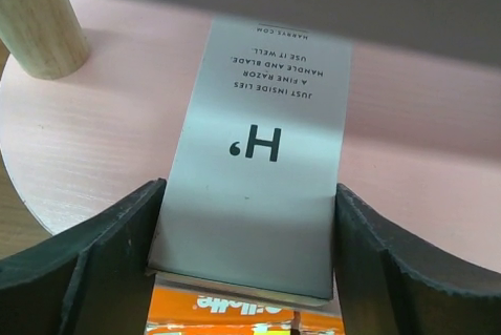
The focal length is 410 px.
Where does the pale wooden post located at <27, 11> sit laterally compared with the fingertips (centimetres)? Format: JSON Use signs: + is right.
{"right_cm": -7.7}
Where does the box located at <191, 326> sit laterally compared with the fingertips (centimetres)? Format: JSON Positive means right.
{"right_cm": -4.4}
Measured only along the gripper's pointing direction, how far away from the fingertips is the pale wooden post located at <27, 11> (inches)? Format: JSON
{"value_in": 1.8}
